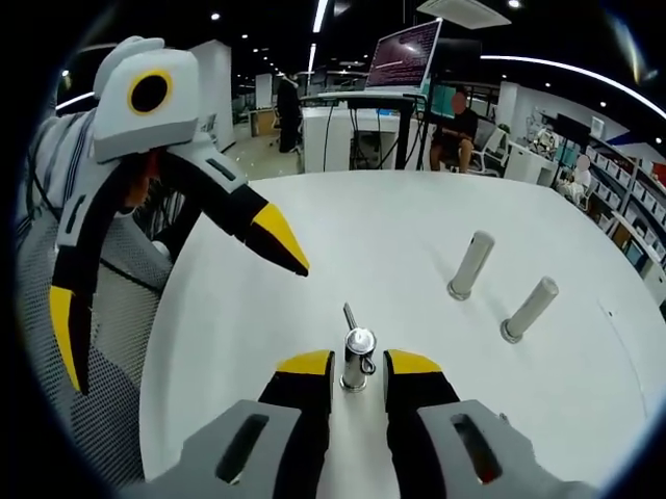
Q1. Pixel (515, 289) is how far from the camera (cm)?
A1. 19.4 cm

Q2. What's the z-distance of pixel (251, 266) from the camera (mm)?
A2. 211 mm

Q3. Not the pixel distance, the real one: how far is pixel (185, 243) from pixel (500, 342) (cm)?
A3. 37.2 cm

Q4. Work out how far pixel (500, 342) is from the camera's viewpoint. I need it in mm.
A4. 148 mm

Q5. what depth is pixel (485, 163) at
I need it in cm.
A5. 254.3 cm

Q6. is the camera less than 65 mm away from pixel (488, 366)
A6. no

